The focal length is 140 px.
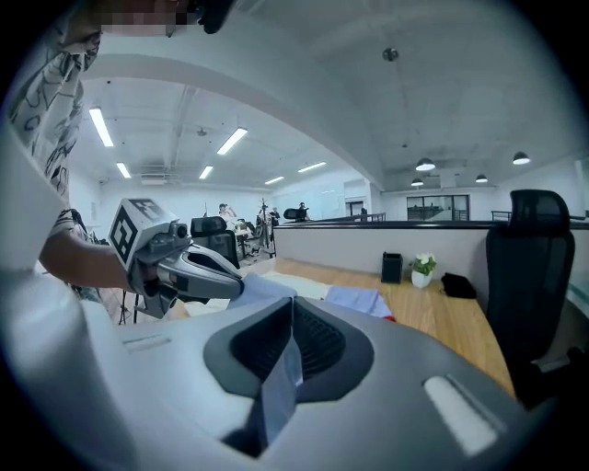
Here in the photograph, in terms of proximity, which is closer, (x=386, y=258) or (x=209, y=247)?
(x=386, y=258)

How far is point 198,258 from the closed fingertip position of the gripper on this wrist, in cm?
15.2

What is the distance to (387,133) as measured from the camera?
9.914 ft

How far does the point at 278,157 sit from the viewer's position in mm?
5125

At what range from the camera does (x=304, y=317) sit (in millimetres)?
89

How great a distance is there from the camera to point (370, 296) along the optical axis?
1.519 feet

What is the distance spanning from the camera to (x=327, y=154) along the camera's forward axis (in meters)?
4.932

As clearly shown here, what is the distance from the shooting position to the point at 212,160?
448.4 cm

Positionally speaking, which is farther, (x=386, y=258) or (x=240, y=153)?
(x=240, y=153)

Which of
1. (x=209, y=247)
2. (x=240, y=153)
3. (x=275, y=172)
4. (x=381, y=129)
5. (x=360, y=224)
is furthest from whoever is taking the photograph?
(x=275, y=172)

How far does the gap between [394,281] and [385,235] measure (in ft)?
0.749

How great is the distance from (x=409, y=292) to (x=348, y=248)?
38.9cm

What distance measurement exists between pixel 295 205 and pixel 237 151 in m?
3.227

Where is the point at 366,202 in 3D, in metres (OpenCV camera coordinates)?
(2.669, -1.002, 4.804)

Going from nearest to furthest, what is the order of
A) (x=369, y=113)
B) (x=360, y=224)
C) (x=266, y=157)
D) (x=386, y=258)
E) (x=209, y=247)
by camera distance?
(x=386, y=258) → (x=360, y=224) → (x=209, y=247) → (x=369, y=113) → (x=266, y=157)

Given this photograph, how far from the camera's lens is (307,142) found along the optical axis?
418.2 cm

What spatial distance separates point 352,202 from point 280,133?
3.662 m

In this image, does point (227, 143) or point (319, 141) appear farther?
point (227, 143)

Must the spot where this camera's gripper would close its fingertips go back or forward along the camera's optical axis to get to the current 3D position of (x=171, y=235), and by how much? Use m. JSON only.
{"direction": "forward", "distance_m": 0.047}

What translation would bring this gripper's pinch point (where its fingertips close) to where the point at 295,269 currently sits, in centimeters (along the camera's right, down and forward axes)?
(1.2, 19.5, 74.8)

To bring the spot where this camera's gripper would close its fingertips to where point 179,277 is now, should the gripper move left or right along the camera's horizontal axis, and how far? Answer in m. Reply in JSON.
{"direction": "left", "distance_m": 0.120}

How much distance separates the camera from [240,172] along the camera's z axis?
19.687 ft

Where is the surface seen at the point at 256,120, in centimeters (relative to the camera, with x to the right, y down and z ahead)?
(-98.3, -276.5, 294.2)

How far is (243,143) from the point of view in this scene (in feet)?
12.674

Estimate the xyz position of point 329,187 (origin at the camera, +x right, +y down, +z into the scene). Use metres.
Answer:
(1.412, -1.771, 5.568)

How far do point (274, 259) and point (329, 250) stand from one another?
0.446 meters

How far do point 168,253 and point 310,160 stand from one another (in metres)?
5.917
